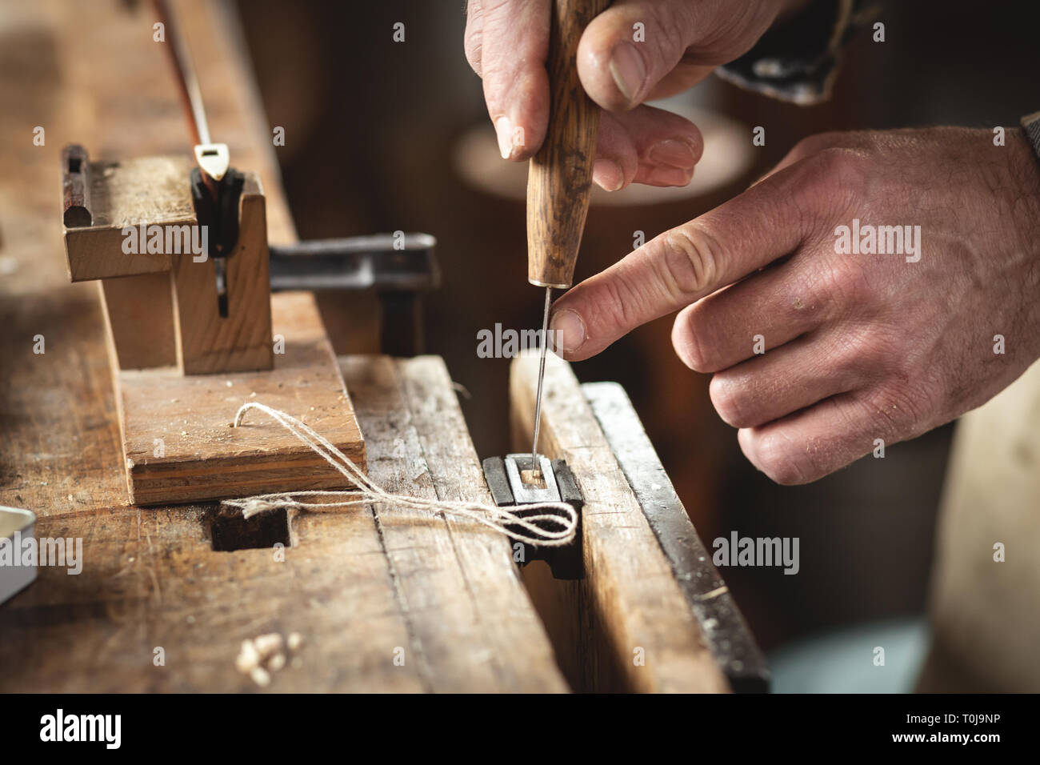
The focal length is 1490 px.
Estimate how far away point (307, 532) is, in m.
0.434
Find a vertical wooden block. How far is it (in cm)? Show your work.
Pixel: (243, 300)
Edge pixels: (208, 373), (256, 177)
Size in pixels = √((256 - 208)² + (373 - 177)²) = 202 px
Actual size ≈ 6.5 cm
Depth = focal length · actual size / size in pixels = 1490 · 6.5 / 202 = 47.9 cm
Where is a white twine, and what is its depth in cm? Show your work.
Pixel: (371, 492)
Edge pixels: (238, 426), (574, 533)
Size in pixels = √((574 - 238)² + (533 - 426)²) = 353 px
Actual size ≈ 10.5 cm
Depth = focal length · actual size / size in pixels = 1490 · 10.5 / 353 = 44.3 cm
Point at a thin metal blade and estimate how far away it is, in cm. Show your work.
Pixel: (539, 381)
Edge pixels: (534, 477), (550, 287)
Size in pixels = √((550 - 534)² + (477 - 287)²) = 191 px
Actual size ≈ 5.9 cm
Depth = focal length · actual size / size in pixels = 1490 · 5.9 / 191 = 46.0 cm
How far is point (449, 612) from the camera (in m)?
0.402
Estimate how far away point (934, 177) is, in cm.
47.3
